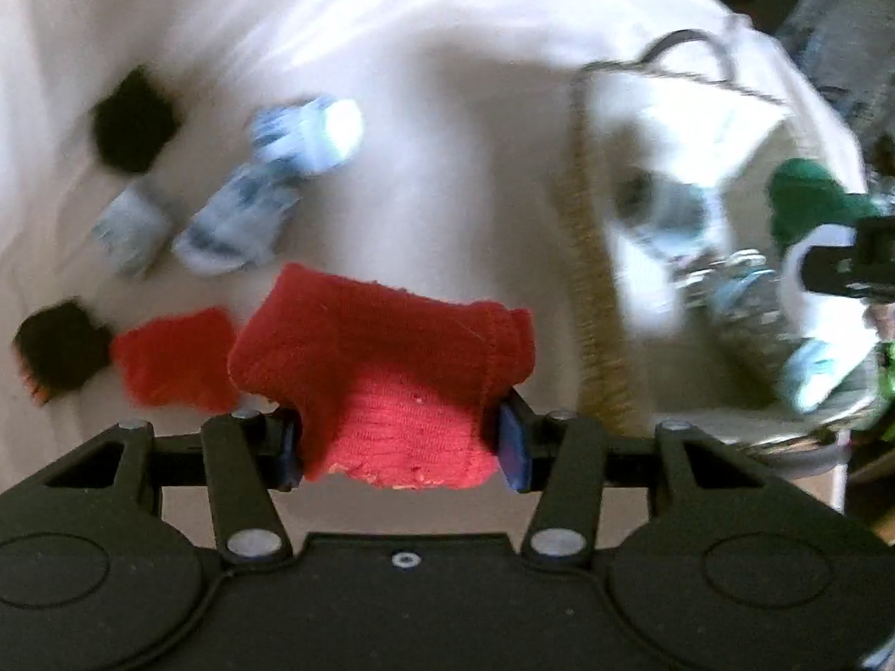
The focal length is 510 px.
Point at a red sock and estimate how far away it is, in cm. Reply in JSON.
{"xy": [383, 366], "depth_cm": 12.1}
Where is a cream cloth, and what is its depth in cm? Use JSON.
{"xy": [334, 14], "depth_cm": 40.8}
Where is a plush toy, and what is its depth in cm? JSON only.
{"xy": [811, 207], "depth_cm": 20.8}
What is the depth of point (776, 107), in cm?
27.3
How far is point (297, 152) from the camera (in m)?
0.33
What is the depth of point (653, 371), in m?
0.29
